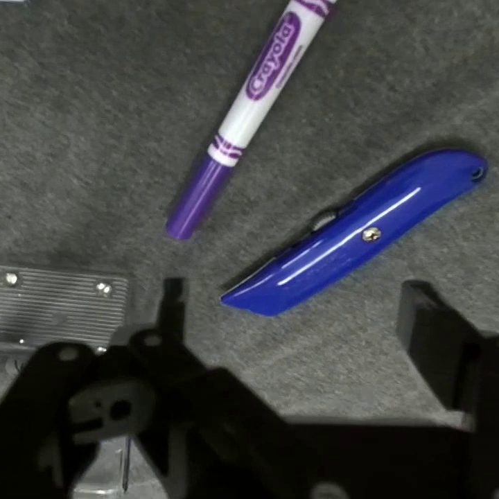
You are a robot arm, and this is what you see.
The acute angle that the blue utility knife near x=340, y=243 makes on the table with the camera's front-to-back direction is 55°.
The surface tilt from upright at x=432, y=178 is 75°.
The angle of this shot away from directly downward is 34°.
